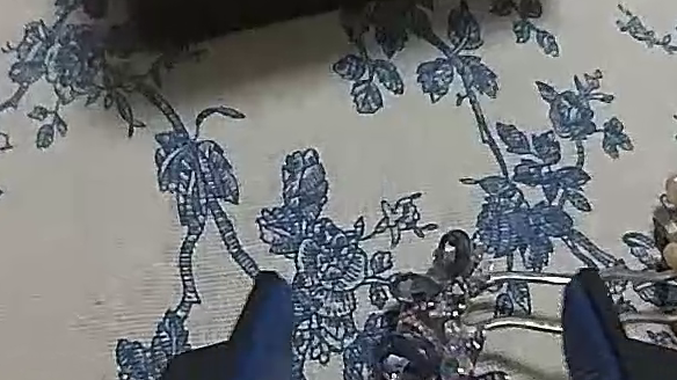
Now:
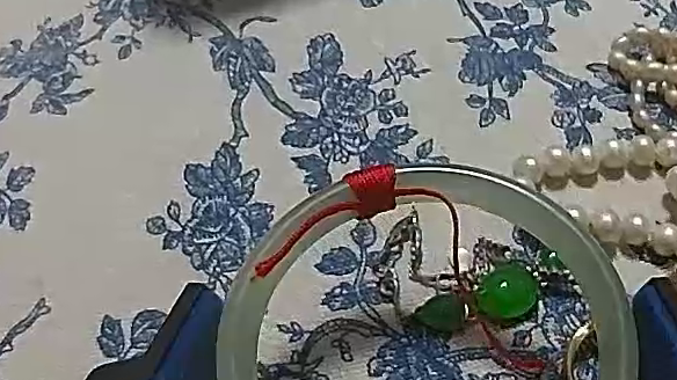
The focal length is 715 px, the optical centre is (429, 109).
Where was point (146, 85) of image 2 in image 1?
[70, 197]
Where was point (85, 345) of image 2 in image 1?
out of view
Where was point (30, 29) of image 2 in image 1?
out of view
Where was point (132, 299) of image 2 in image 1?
out of view
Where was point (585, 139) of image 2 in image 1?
hidden
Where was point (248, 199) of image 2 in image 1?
out of view
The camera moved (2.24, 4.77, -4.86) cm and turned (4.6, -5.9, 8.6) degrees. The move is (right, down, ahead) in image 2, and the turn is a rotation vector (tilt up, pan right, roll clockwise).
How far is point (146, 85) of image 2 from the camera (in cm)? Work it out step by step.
Same point in image 1: (70, 197)
Lens distortion: too large to triangulate
Depth ≈ 19.3 cm
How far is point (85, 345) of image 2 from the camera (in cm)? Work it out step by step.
Same point in image 1: out of view, so can't triangulate
Depth ≈ 13.6 cm
